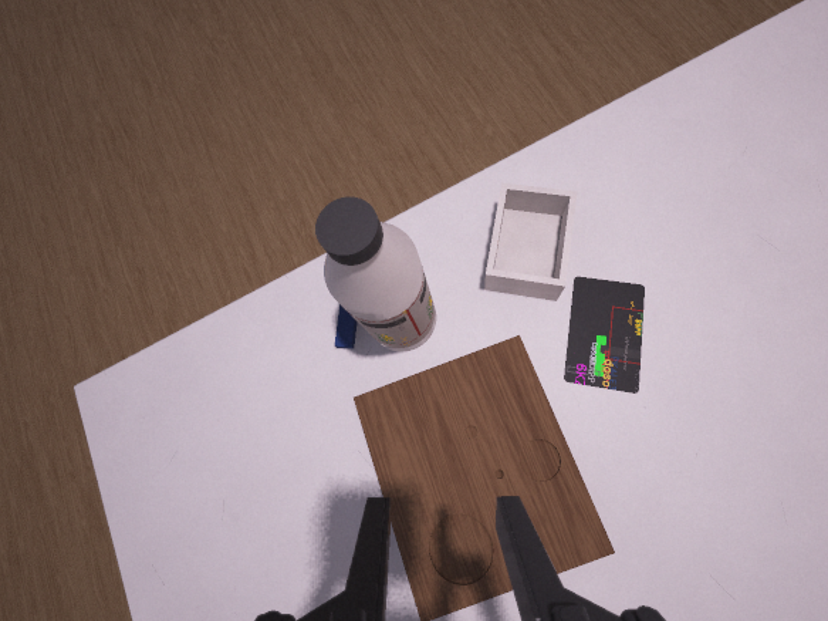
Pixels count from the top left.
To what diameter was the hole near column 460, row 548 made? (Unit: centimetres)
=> 4.5 cm
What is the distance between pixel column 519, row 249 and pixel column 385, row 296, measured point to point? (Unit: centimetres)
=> 17.0 cm
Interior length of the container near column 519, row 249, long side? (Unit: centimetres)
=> 6.8 cm
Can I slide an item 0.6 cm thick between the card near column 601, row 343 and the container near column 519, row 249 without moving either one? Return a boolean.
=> True
